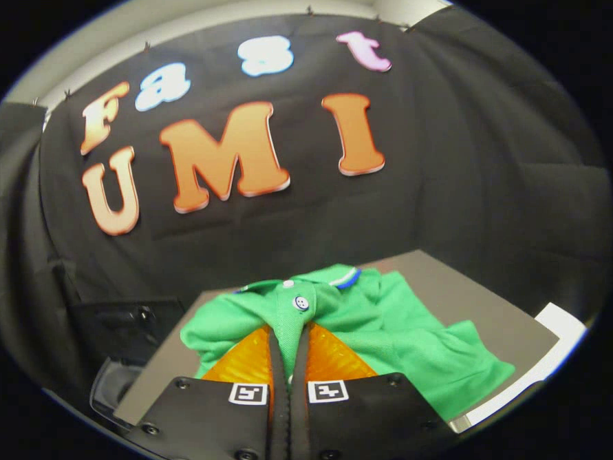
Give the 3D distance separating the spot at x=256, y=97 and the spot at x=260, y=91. Approx. 3.1 cm.
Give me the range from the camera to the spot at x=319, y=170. Approx. 70.8 cm.
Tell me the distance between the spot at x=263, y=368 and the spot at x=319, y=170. Approx. 69.0 cm.
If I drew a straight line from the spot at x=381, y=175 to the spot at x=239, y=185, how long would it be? Approx. 48.4 cm.
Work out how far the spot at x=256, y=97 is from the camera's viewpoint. Approx. 63.4 cm.
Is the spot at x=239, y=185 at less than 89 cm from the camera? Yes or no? Yes.
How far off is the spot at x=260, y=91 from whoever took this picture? Approx. 63.3 cm.
